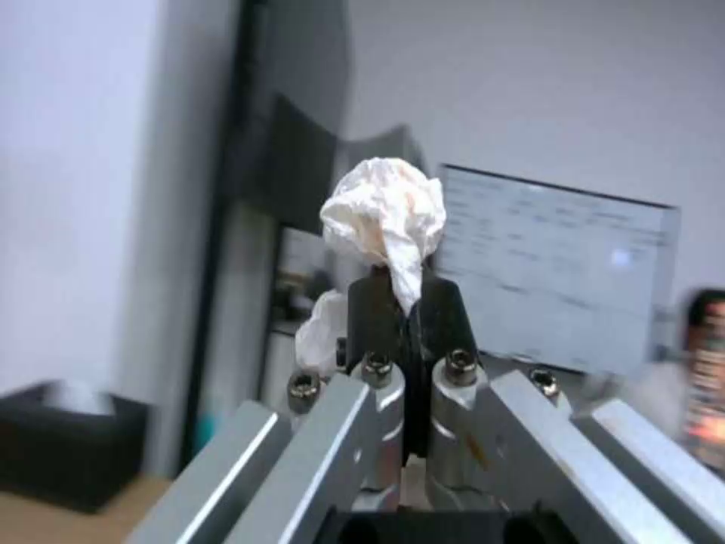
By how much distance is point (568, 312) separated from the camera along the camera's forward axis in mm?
2716

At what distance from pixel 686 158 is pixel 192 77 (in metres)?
3.460

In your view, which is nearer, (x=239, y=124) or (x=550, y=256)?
(x=239, y=124)

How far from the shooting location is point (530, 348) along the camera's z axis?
2695mm

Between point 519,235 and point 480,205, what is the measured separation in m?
0.332

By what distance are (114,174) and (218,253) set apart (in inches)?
9.34

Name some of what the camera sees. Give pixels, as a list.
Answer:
- crumpled white tissue (384,211)

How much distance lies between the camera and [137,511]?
0.591 m

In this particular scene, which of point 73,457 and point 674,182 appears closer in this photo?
point 73,457

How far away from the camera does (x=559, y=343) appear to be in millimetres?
2703

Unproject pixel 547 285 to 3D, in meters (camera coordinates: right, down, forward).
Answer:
(1.350, 0.095, 2.717)

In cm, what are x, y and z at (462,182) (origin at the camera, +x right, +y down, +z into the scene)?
(72.6, -47.8, 273.5)

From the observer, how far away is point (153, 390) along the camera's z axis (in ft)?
2.974

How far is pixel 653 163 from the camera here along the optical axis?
2.796 metres

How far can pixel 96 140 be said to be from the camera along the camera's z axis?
726mm

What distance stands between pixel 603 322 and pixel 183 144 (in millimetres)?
2929

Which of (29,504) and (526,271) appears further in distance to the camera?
(526,271)

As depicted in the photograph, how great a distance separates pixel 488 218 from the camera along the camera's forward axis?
107.42 inches
